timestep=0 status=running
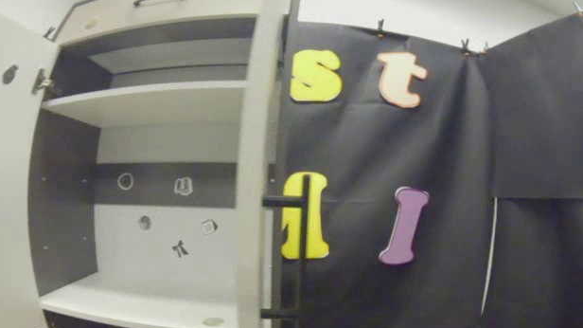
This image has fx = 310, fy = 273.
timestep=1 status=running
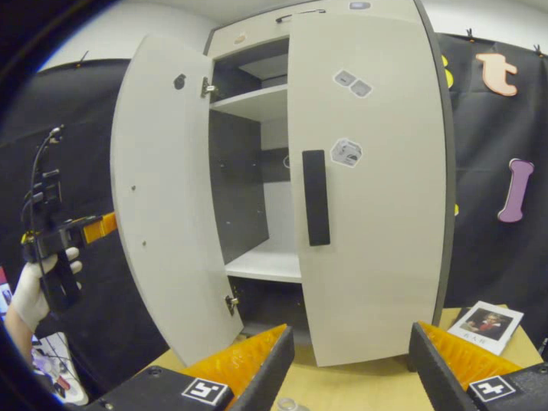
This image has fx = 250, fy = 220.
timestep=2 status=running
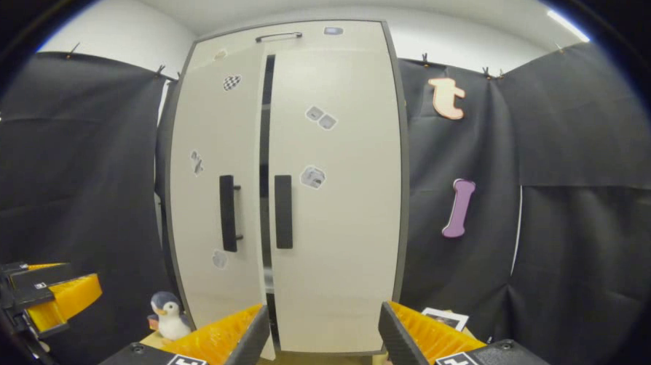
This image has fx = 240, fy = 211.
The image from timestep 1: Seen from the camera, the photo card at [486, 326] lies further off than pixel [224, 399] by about 0.34 m.
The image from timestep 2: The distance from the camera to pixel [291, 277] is 0.40 m.
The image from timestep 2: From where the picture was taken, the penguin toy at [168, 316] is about 0.48 m away.
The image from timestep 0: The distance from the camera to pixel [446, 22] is 1.13 m.
